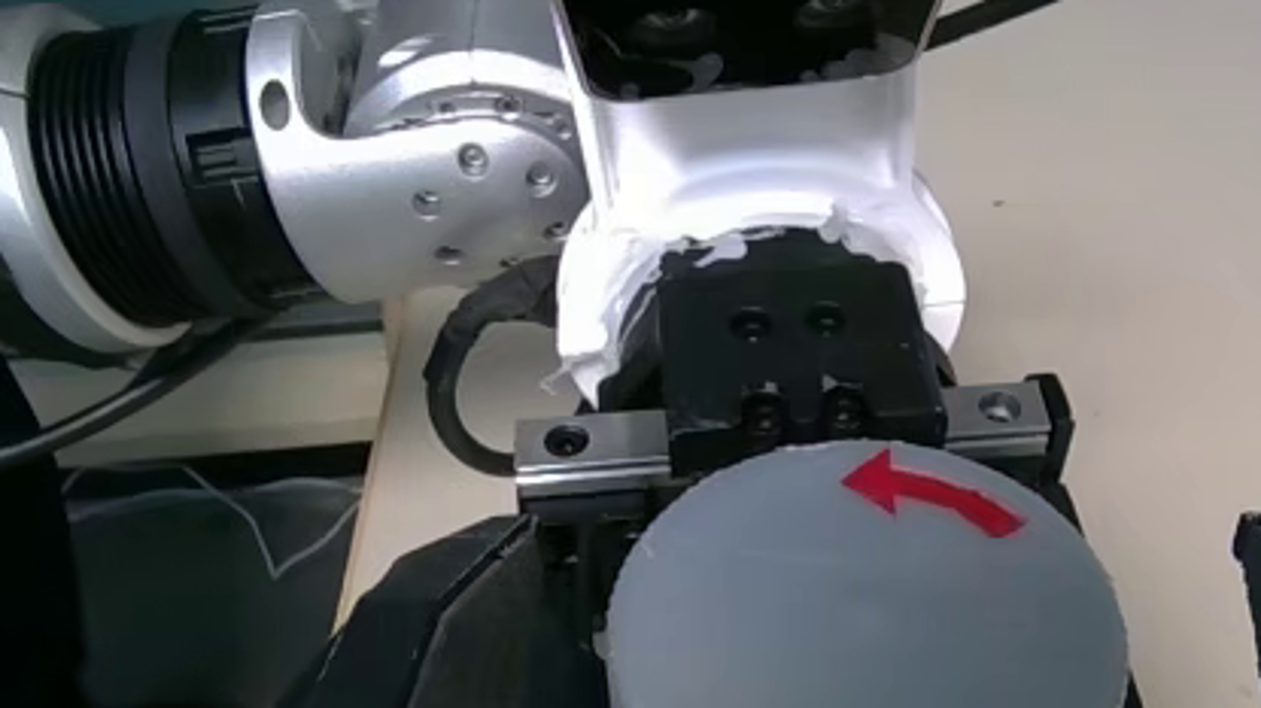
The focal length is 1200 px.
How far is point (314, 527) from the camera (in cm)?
105.9
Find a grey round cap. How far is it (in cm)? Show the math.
Pixel: (870, 639)
Endpoints: (609, 668), (1125, 668)
Apparent size = 1125 - 609 = 516 px
Actual size ≈ 5.1 cm
Distance = focal length * actual size / apparent size = 1200 * 5.1 / 516 = 11.9 cm
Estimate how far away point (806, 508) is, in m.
0.134
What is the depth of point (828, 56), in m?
0.165
